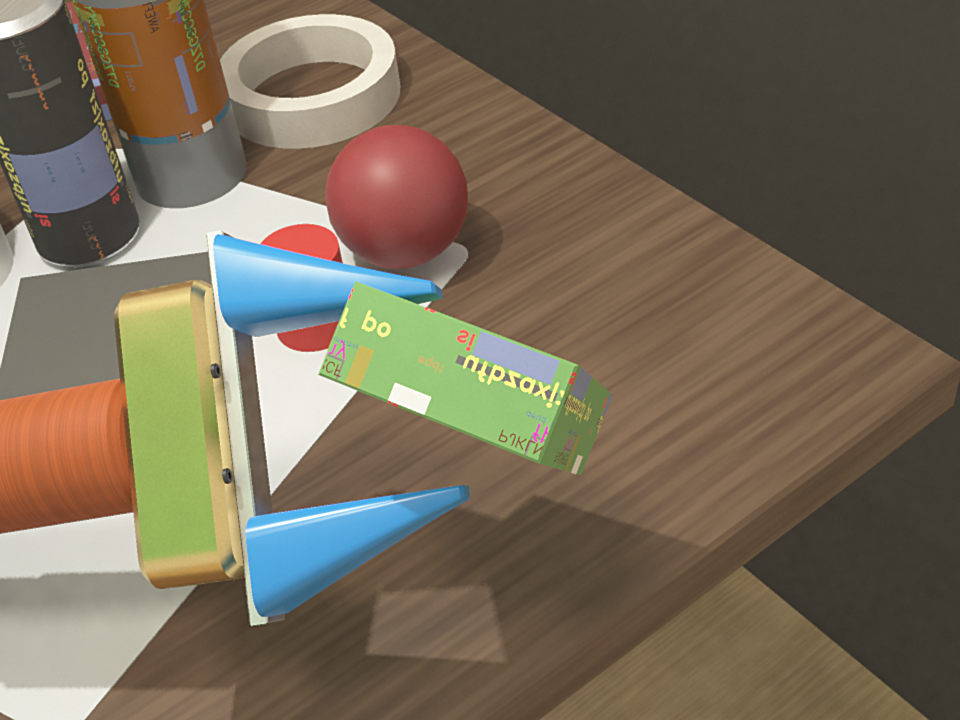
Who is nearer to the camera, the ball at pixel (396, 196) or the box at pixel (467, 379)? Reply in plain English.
The box is nearer the lens.
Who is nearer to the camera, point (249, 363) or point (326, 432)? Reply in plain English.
Point (249, 363) is nearer the lens.
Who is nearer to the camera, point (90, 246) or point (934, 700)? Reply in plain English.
Point (90, 246) is nearer the lens.
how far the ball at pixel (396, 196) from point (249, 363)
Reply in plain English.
They're about 6.6 in apart.
